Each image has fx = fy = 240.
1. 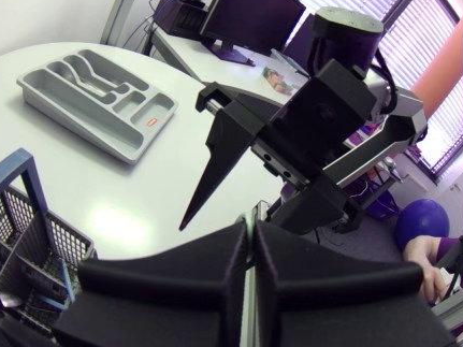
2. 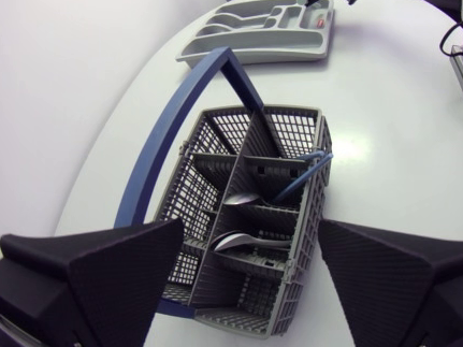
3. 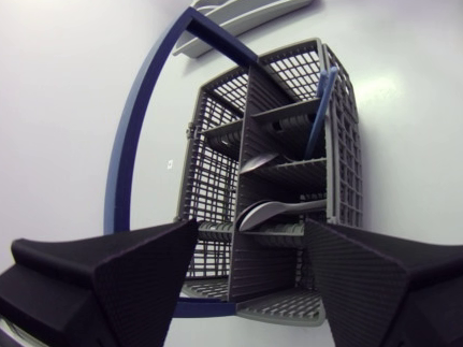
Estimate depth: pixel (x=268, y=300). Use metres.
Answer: 0.18
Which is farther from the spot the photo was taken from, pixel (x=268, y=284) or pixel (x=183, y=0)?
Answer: pixel (x=183, y=0)
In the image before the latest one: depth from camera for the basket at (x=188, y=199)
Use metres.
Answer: 0.29
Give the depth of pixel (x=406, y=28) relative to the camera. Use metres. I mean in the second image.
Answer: 0.38
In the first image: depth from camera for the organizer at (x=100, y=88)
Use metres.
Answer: 0.56
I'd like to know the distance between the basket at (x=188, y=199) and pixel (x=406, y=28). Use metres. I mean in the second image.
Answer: 0.59
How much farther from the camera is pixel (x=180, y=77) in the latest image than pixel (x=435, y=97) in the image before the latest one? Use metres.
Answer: 0.29
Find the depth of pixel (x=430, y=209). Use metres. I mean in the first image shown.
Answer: 2.09
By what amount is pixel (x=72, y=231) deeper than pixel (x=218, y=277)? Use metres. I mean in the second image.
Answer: 0.27
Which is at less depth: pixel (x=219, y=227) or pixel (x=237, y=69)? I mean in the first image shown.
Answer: pixel (x=219, y=227)
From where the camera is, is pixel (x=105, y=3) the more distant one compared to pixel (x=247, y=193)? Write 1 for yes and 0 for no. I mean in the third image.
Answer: 1
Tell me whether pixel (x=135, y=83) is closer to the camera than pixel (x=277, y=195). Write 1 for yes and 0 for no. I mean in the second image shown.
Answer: 0
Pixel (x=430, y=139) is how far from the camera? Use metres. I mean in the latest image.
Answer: 0.19
